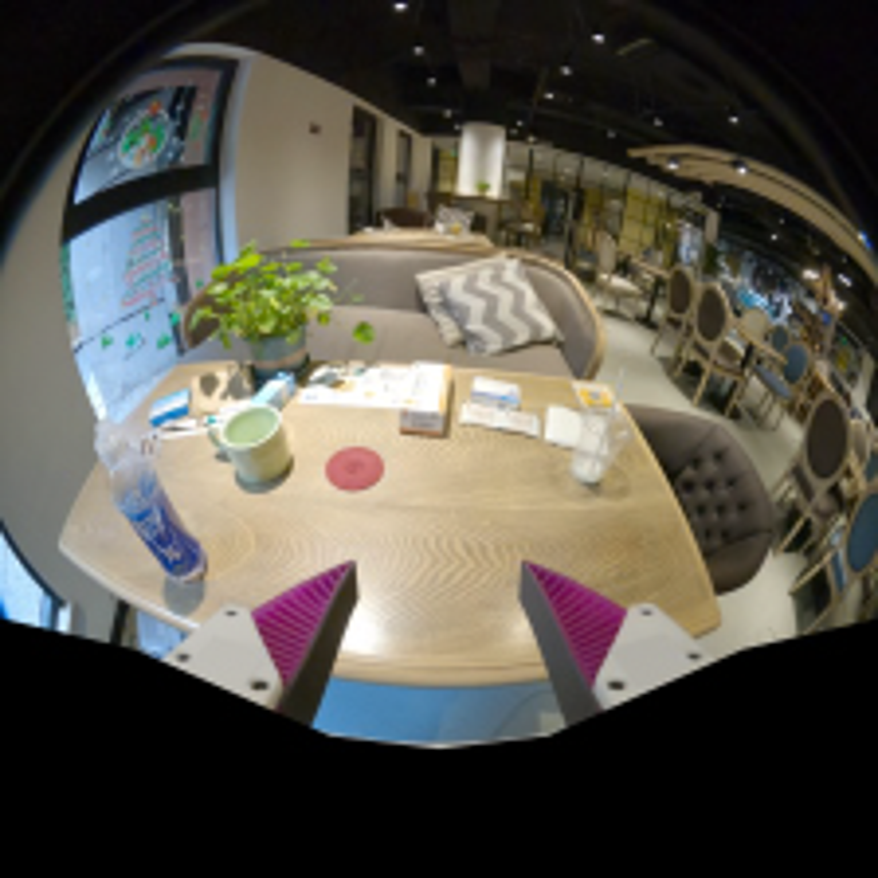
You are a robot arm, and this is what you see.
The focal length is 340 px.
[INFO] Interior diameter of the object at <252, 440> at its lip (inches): 3.7
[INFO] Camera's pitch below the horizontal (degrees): 42
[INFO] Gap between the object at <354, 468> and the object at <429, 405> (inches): 2.4
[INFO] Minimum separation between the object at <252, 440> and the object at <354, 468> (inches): 2.3
